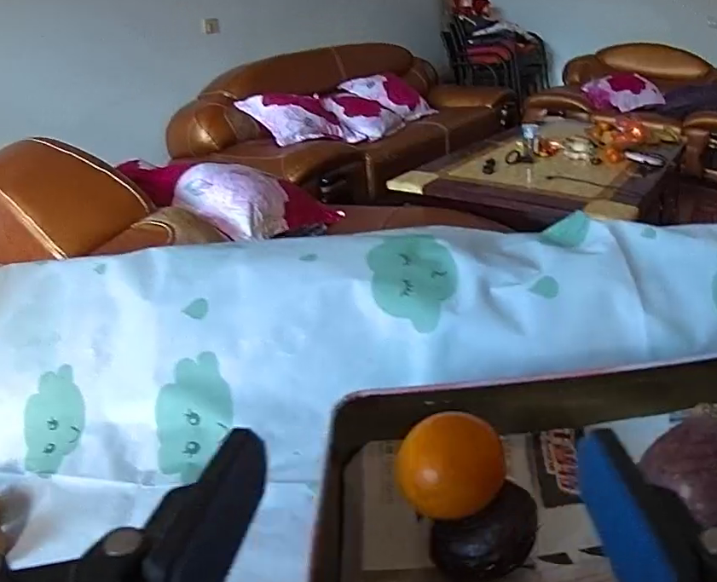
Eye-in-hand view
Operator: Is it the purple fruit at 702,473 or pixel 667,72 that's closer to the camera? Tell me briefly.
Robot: That's the purple fruit at 702,473.
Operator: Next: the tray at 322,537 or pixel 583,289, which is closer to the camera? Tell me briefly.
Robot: The tray at 322,537 is closer.
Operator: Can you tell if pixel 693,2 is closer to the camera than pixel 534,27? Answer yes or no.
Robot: Yes.
